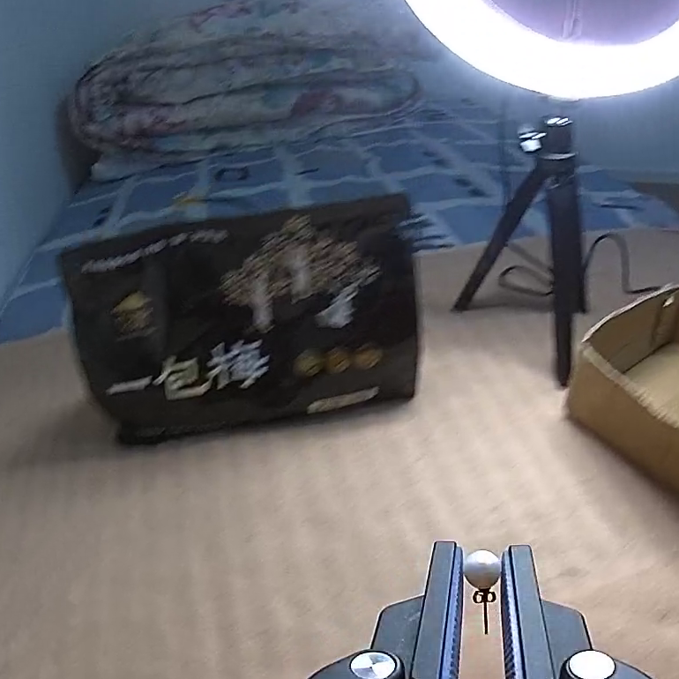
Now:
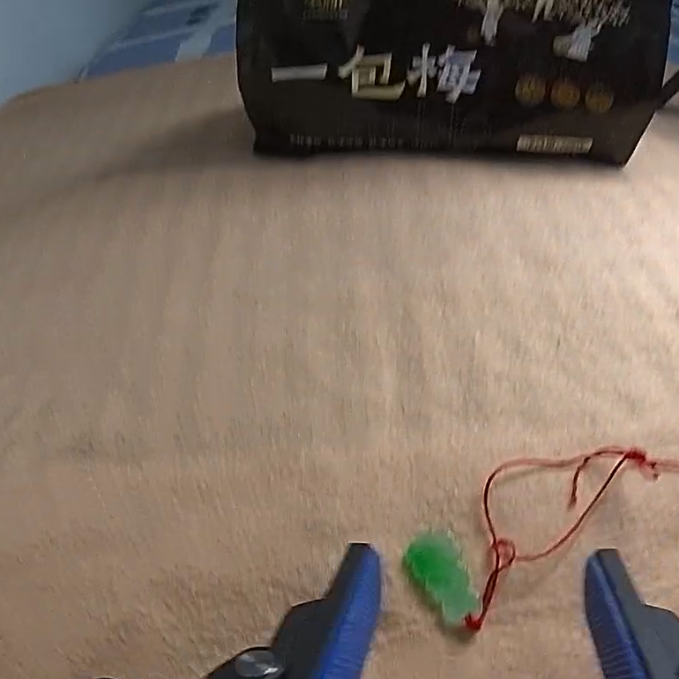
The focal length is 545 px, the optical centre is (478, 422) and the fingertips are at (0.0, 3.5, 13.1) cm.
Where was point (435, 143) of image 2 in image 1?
[247, 419]
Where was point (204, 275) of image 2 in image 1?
[91, 561]
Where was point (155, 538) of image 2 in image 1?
out of view
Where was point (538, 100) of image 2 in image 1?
[316, 371]
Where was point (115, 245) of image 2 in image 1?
[29, 532]
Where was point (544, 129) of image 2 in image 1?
[330, 391]
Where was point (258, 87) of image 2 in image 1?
[103, 397]
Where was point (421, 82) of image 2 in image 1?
[221, 376]
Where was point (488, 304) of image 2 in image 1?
[281, 571]
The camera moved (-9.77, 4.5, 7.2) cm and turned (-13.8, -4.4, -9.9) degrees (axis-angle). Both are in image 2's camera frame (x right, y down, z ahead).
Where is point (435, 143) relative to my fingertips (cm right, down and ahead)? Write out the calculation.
In image 1: (247, 419)
Lens distortion: too large to triangulate
Depth ~ 27.7 cm
Right of the camera ~ -2.4 cm
Down from the camera ~ -15.7 cm
From the fingertips = (right, down, depth) - fingertips = (-2.4, -15.7, 27.7) - (0.0, 3.5, 13.1) = (-2.4, -19.2, 14.6) cm
Between the fingers? no
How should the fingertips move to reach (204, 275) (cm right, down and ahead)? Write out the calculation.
In image 1: (91, 561)
Lens distortion: too large to triangulate
Depth ~ 21.3 cm
Right of the camera ~ -12.1 cm
Down from the camera ~ -6.5 cm
From the fingertips = (right, down, depth) - fingertips = (-12.1, -6.5, 21.3) - (0.0, 3.5, 13.1) = (-12.1, -10.0, 8.2) cm
Between the fingers? no
